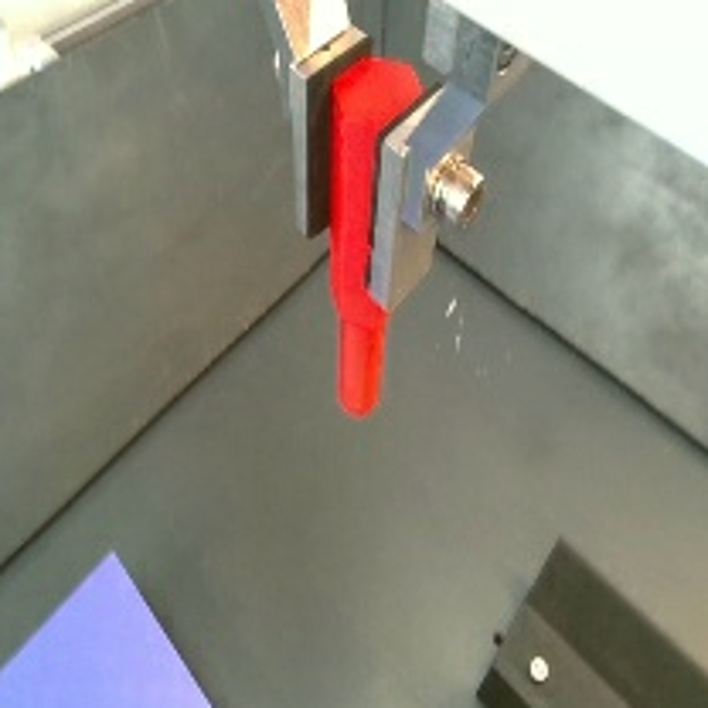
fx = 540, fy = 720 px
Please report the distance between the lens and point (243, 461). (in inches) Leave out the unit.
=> 15.9
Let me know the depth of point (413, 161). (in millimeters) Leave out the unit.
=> 120
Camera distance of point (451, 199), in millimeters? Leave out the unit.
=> 118
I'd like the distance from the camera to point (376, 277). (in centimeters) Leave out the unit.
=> 14.3
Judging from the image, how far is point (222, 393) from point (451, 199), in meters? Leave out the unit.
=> 0.346
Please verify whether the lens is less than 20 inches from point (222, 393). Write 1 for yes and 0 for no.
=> 1
